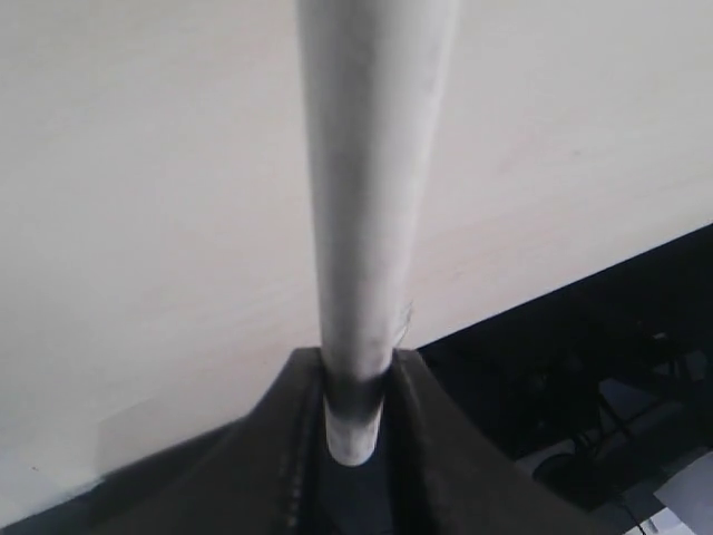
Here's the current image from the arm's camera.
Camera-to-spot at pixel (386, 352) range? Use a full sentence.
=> The depth of the spot at pixel (386, 352) is 10.3 cm.
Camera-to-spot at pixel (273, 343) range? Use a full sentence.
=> The depth of the spot at pixel (273, 343) is 22.0 cm.
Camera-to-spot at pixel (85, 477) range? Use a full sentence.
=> The depth of the spot at pixel (85, 477) is 23.8 cm.
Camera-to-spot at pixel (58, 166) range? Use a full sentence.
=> The depth of the spot at pixel (58, 166) is 15.8 cm.
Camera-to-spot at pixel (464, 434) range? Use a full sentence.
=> The depth of the spot at pixel (464, 434) is 8.3 cm.
